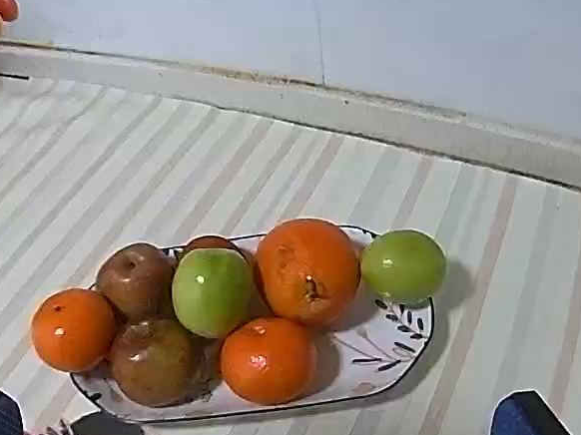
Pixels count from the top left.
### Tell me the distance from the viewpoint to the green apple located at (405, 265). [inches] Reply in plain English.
The camera is 16.2 inches from the green apple located at (405, 265).

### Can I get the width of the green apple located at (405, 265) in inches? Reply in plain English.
Probably around 2.3 inches.

